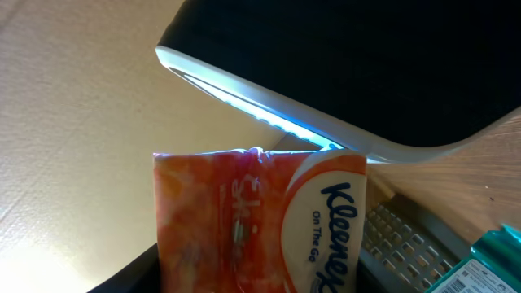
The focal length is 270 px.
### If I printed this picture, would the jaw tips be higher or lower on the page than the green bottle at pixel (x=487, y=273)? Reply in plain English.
The jaw tips are higher in the picture.

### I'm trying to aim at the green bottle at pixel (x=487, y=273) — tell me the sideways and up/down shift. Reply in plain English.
Approximately 20.6 cm right and 13.1 cm down.

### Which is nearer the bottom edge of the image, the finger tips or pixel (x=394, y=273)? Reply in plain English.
Pixel (x=394, y=273) is closer to the bottom edge than the finger tips.

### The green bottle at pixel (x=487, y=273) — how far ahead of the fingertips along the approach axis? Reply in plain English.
Roughly 9.7 cm ahead of the tips.

